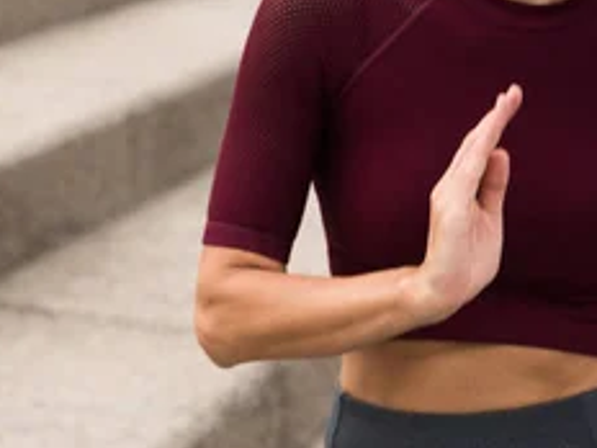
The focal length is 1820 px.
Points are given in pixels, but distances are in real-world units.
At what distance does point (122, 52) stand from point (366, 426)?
9.41 ft

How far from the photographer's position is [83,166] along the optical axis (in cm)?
362

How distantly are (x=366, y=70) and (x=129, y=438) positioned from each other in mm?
1392

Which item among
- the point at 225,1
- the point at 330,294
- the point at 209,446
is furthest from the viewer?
the point at 225,1

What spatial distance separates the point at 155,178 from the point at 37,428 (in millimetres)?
1301

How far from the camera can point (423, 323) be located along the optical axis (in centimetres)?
136

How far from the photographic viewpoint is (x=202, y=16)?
4876 mm

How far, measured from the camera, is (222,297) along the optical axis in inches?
57.1

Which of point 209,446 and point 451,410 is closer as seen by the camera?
point 451,410

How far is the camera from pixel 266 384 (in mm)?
3118

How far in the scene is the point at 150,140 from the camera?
3.91 m

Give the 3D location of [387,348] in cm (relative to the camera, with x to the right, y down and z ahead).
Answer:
(8, 11, 157)

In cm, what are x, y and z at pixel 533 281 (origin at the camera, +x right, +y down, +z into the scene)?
(19, 5, 151)

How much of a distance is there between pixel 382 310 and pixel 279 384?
6.00 ft

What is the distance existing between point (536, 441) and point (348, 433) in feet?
0.54

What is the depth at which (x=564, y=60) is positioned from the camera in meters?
1.48

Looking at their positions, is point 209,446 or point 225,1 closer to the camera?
point 209,446

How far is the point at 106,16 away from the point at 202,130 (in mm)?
802

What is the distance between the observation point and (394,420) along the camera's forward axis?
157 cm

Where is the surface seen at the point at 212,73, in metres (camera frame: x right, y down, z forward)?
(-0.20, -0.35, 4.21)

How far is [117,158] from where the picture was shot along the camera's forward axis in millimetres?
3762

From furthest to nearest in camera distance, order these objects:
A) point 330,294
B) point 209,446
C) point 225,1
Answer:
point 225,1 > point 209,446 > point 330,294

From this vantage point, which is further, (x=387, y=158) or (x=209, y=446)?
(x=209, y=446)
